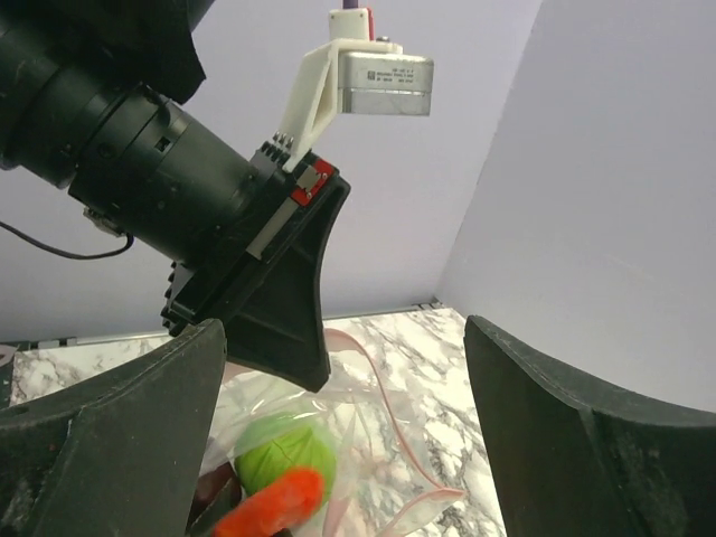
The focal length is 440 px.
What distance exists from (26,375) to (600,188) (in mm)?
774

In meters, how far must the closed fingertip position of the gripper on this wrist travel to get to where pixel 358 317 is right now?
0.620

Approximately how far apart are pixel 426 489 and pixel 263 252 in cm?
40.4

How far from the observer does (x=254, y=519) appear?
0.295 meters

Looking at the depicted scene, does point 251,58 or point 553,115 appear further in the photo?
point 553,115

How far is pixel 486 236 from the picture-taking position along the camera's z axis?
82.4 centimetres

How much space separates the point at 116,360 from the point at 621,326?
2.231 ft

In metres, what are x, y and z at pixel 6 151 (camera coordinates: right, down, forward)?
(-0.128, -0.043, 0.156)

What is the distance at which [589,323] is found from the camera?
66.9 centimetres

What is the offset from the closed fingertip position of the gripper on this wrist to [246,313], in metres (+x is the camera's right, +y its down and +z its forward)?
(-0.047, 0.000, 0.056)

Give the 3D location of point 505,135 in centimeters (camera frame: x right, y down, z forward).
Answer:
(25.6, -24.0, 77.8)

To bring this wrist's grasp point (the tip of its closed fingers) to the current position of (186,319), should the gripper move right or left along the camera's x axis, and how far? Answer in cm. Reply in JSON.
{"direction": "left", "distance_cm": 6.6}

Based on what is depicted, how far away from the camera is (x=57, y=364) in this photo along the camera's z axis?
49.7 cm

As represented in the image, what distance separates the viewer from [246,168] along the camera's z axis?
191 mm

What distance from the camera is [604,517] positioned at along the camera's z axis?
0.222ft

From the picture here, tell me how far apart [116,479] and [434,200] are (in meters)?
0.759

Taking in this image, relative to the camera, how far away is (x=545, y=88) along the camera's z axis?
708mm

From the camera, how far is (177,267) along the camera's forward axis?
0.204 m

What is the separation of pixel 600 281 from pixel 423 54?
1.397 feet

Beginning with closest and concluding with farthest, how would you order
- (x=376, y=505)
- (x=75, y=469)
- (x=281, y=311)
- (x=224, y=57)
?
(x=75, y=469)
(x=281, y=311)
(x=376, y=505)
(x=224, y=57)

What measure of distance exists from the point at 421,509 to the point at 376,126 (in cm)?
50.9

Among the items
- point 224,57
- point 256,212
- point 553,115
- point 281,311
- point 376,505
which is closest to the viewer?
point 256,212

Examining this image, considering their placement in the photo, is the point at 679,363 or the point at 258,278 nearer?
the point at 258,278

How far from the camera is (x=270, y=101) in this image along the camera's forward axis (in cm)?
55.9

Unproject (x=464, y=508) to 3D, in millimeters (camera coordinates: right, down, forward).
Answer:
(113, 258, 473)

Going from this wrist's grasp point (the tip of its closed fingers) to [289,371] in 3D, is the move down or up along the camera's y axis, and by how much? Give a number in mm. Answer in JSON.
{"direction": "down", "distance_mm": 34}

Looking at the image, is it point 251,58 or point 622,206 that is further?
point 622,206
